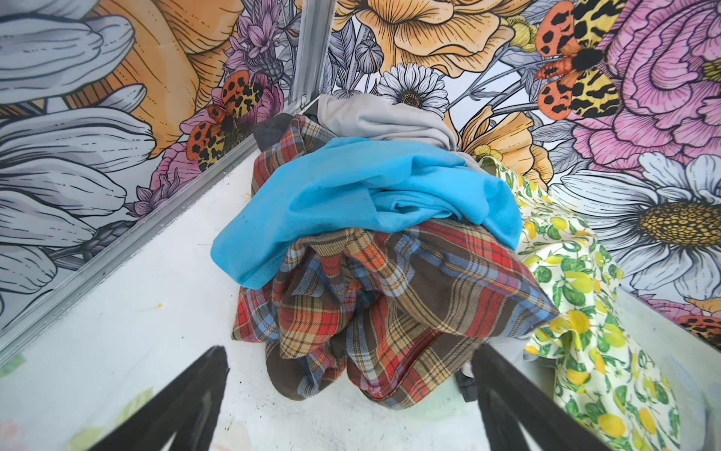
Does sliding the turquoise-blue cloth @ (x=364, y=183) across to the lemon-print cloth @ (x=612, y=390) bring it closer to the camera or take it farther from the camera?

Farther

Find the lemon-print cloth @ (x=612, y=390) in the image. Is the turquoise-blue cloth @ (x=364, y=183) to the right or left of it?

Left

Which way does the turquoise-blue cloth @ (x=364, y=183) have to go in the picture to reach the lemon-print cloth @ (x=612, y=390)? Up or down?

Down

